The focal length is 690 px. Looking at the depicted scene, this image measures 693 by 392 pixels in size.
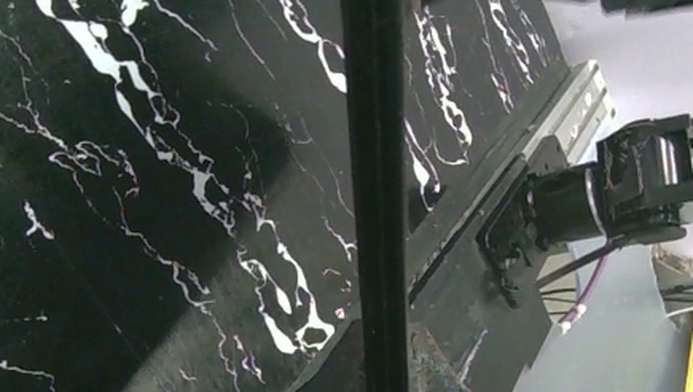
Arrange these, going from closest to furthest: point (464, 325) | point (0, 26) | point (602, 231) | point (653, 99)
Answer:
point (0, 26) → point (464, 325) → point (602, 231) → point (653, 99)

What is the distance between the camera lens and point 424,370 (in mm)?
106

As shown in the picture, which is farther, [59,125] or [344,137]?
[344,137]

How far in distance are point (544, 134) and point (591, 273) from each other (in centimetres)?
14.3

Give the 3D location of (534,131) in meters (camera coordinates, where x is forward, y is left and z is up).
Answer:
(0.637, -0.176, 0.059)

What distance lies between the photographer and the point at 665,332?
0.80 meters

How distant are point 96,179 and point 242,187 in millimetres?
78

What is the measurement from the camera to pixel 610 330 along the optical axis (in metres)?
0.67

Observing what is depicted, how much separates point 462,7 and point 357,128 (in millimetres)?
539

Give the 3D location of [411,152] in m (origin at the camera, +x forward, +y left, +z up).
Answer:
(0.475, -0.046, 0.029)

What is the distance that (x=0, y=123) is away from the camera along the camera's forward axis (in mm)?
270

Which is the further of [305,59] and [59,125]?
[305,59]

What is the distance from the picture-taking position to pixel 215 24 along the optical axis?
365mm

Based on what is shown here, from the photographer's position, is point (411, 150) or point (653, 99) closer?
point (411, 150)

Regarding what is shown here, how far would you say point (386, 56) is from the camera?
0.07m

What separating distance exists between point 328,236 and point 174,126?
108 mm

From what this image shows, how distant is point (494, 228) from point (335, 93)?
0.18 meters

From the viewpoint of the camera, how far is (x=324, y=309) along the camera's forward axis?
14.72 inches

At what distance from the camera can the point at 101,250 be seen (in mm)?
286

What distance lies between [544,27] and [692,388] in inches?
16.97

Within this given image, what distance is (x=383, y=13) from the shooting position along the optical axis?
69mm

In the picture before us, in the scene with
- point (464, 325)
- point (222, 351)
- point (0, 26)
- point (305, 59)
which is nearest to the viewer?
point (0, 26)

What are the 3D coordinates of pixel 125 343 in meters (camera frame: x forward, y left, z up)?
(0.284, 0.089, -0.060)
